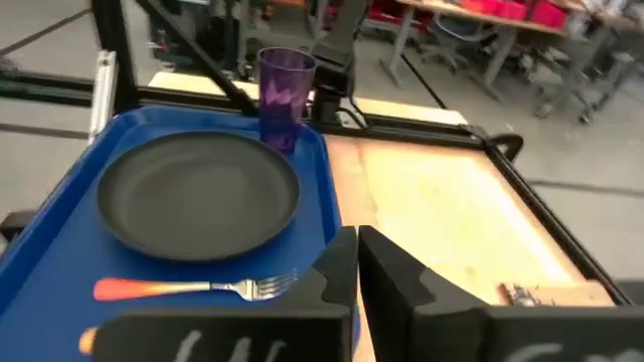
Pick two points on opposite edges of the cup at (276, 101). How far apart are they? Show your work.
Real size ≈ 7.2 cm
Edge pixels: (259, 101), (306, 101)
Apparent size = 306 − 259 = 47 px
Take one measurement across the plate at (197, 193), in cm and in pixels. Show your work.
Real size ≈ 23.4 cm
Edge pixels: (97, 196), (298, 196)
Apparent size = 298 − 97 = 201 px
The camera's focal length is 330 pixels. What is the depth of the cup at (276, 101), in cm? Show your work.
Distance from the camera = focal length × real size ÷ apparent size = 330 × 7.2 ÷ 47 = 50.6 cm
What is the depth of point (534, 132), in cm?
289.6
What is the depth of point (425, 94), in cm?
305.7
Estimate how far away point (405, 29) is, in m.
3.074
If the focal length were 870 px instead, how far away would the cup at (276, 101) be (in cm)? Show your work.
Distance from the camera = focal length × real size ÷ apparent size = 870 × 7.2 ÷ 47 = 133.3 cm
